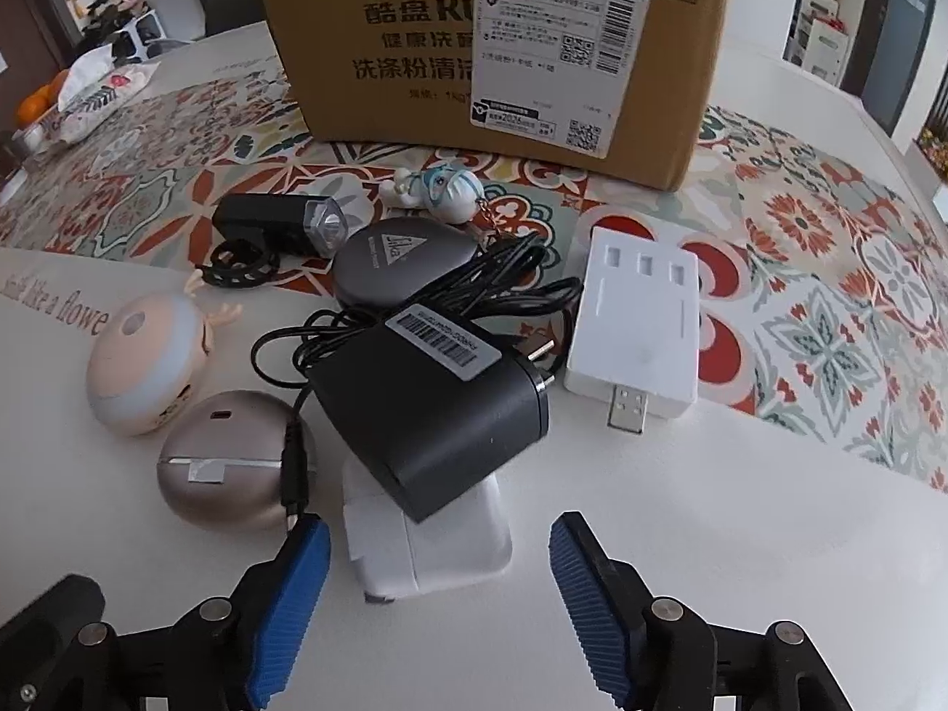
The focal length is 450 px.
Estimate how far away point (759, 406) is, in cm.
14.8
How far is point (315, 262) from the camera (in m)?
0.21
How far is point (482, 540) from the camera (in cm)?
11.4
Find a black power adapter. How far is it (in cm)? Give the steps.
Location: (433, 401)
Edges: (354, 452), (506, 345)
Size in pixels = √((506 − 354)² + (452 − 345)²) = 186 px
True size ≈ 4.4 cm
Distance = focal length × true size ÷ size in pixels = 450 × 4.4 ÷ 186 = 10.6 cm
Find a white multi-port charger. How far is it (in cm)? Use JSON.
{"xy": [635, 338], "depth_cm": 14.8}
